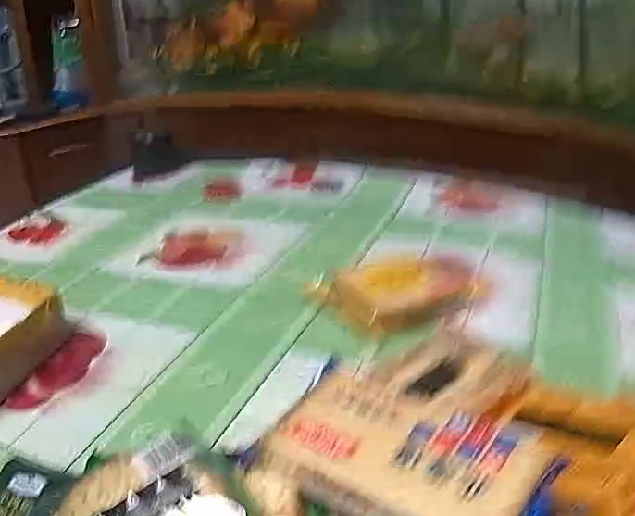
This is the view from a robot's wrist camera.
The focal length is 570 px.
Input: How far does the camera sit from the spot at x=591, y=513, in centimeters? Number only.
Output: 18.3
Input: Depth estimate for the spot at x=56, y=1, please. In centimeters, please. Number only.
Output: 149.3
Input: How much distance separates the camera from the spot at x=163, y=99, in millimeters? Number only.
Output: 1422
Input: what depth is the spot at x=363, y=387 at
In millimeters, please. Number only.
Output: 240
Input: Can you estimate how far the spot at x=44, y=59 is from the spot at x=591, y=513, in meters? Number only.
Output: 1.743
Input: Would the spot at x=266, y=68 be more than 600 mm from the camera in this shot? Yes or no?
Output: Yes
